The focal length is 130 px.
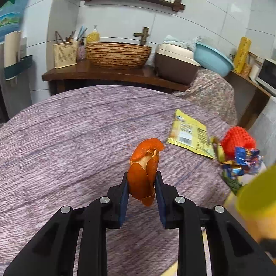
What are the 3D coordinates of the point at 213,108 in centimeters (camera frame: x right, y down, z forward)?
(46.9, -18.7, 69.9)

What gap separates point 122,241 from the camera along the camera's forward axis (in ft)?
0.379

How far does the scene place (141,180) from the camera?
0.108 m

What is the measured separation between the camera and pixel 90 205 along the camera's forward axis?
7.1 centimetres

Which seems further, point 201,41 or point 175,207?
point 201,41

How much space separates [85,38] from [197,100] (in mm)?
895

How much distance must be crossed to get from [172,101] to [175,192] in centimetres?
36.0

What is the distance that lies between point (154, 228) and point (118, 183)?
8.0cm

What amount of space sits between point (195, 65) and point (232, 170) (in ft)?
1.799

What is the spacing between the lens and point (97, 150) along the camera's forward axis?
0.681 ft

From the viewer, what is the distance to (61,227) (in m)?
0.048

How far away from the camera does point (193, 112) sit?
0.378 meters

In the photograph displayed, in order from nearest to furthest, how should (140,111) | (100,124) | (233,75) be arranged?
(100,124)
(140,111)
(233,75)

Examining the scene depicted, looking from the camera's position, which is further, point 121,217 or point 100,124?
point 100,124

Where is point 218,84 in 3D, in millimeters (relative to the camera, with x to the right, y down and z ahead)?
(465, -315, 608)

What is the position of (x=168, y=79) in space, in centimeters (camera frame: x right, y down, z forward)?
(15.5, -29.9, 60.7)

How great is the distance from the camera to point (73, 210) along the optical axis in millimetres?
68

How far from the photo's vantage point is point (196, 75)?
628 mm

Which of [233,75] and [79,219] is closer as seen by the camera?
[79,219]

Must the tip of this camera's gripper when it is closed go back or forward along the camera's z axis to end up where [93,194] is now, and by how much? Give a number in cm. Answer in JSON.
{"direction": "forward", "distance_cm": 2.5}

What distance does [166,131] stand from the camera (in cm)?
27.8

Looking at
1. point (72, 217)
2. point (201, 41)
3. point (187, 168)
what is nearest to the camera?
point (72, 217)

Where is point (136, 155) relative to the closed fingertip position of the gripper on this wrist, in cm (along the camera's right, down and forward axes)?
(-0.6, -2.3, -0.1)

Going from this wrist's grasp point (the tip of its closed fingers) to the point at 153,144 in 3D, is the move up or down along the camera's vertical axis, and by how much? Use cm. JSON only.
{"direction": "up", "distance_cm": 3.3}

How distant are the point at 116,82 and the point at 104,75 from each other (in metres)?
0.074

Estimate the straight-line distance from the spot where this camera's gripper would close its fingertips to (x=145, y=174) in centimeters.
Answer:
2.0

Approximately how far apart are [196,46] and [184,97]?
0.376m
